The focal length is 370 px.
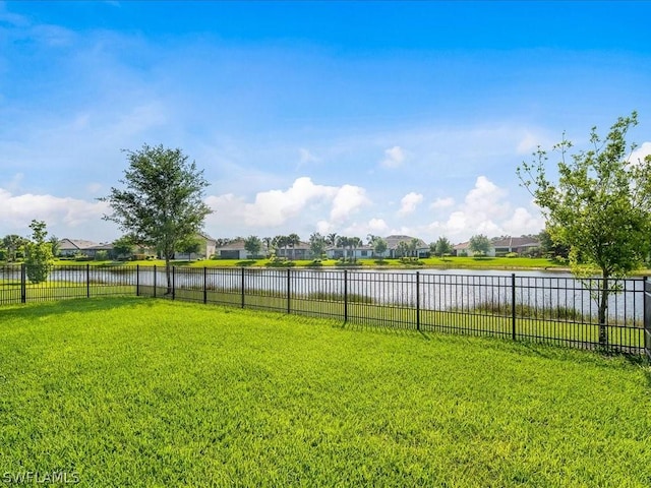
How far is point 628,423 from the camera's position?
12.9 ft

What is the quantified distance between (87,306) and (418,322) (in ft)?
36.1

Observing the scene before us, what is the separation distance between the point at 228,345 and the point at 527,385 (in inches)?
202

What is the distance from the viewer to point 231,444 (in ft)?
11.4

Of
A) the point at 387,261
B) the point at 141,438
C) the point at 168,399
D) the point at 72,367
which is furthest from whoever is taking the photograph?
the point at 387,261

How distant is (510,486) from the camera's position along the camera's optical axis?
2891mm

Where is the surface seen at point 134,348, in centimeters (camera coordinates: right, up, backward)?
(-357, -195, -699)

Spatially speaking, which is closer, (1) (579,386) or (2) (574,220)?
(1) (579,386)

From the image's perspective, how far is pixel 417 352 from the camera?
675cm

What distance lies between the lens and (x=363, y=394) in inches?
184

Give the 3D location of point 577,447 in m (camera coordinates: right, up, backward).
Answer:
(2.31, -1.87, -3.43)

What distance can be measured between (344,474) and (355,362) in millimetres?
3064

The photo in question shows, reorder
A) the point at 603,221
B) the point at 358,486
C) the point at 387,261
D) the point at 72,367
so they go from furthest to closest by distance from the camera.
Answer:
the point at 387,261 > the point at 603,221 > the point at 72,367 > the point at 358,486

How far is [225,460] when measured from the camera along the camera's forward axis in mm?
3229

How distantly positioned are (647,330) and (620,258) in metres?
1.63

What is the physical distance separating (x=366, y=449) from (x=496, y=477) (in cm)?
108

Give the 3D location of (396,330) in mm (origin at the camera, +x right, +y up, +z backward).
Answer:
(1671, -2055, -8828)

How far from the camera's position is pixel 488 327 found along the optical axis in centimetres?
976

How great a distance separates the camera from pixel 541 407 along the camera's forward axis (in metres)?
4.34

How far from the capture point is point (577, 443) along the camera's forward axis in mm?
3508

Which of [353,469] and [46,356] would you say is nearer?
[353,469]

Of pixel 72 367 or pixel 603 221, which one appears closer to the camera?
pixel 72 367

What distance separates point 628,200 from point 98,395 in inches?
378
